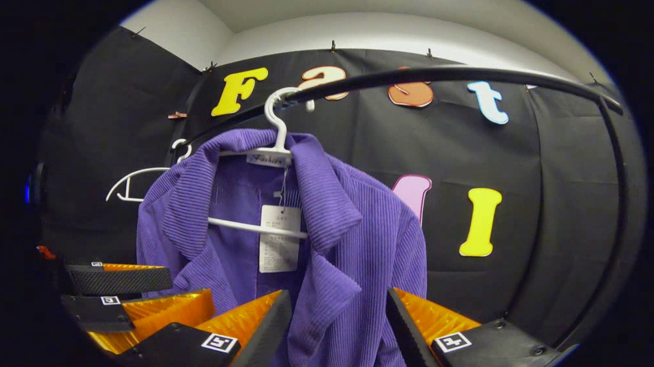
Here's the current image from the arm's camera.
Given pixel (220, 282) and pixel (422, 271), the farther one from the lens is pixel (422, 271).
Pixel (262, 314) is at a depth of 9.8 cm.
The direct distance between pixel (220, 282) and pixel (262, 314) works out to 11.6 cm.
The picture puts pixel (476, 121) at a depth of 67.3 cm.
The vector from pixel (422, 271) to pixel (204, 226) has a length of 25.1 cm.
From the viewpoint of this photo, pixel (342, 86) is 18.8 cm away.
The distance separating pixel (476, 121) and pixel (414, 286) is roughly 83.4 cm.
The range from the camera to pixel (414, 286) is 20.2 cm.
